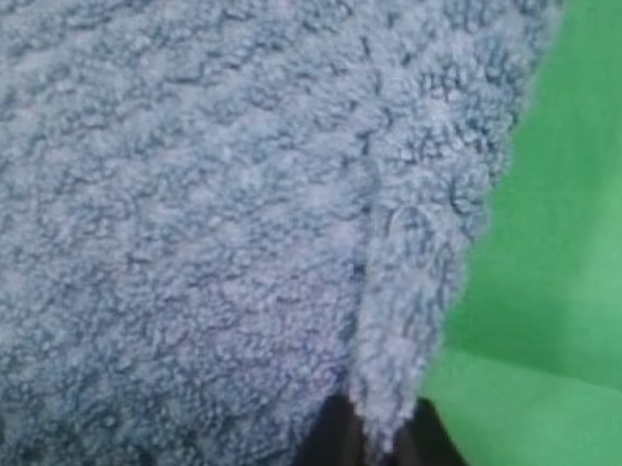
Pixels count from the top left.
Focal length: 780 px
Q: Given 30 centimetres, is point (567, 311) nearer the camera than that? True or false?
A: true
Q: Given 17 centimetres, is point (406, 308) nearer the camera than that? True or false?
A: true
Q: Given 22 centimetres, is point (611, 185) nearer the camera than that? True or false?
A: true
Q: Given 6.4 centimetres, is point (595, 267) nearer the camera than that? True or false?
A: false
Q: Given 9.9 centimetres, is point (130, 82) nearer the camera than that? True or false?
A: false
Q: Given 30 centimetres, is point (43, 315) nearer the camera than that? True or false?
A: true
